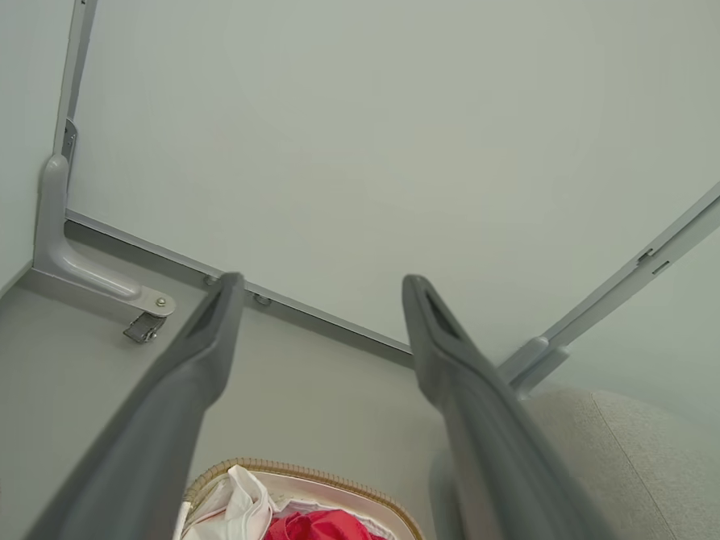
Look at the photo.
From the camera's viewpoint, the closer of the spot at (413, 263) and the basket near (295, 471) is the basket near (295, 471).
In camera coordinates, the spot at (27, 93) has a depth of 33.5 centimeters.
The spot at (297, 234) appears at a camera distance of 67.6 centimeters.
The distance from the camera to the spot at (196, 232) is 65.4 centimeters.
